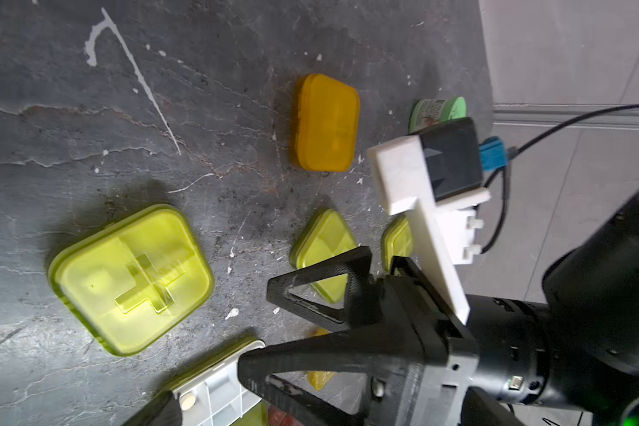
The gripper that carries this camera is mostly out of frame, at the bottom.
Centering the tool tip on the green lid at pixel [325, 240] calls for a sideways translation of 0.6 cm to the right.
